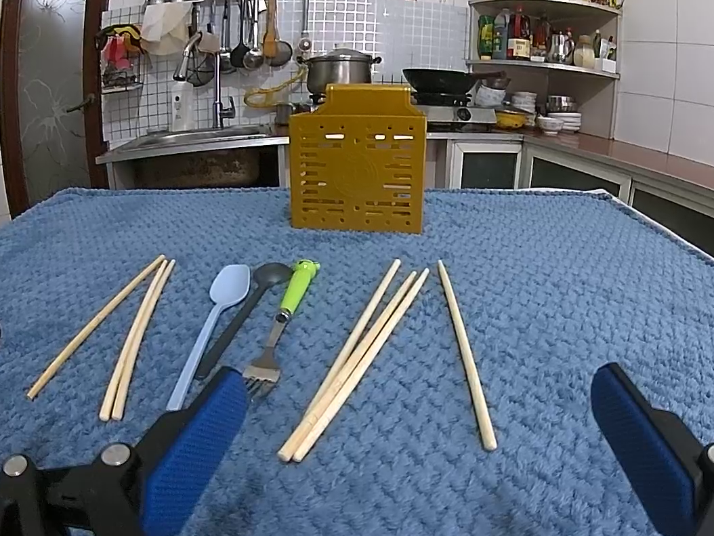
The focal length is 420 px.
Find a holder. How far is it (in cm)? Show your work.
Location: (356, 168)
Endpoints: (289, 153), (425, 159)
Apparent size = √((425 − 289)² + (159 − 153)²) = 136 px
Actual size ≈ 15.1 cm
Depth = focal length × actual size ÷ apparent size = 420 × 15.1 ÷ 136 = 46.6 cm
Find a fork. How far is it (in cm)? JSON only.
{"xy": [279, 326], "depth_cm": 27.7}
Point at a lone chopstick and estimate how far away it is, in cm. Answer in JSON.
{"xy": [467, 351], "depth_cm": 25.5}
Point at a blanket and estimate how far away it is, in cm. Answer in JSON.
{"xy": [618, 274], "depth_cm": 38.4}
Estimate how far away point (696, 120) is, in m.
1.340
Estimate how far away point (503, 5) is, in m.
1.746
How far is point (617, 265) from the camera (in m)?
0.404
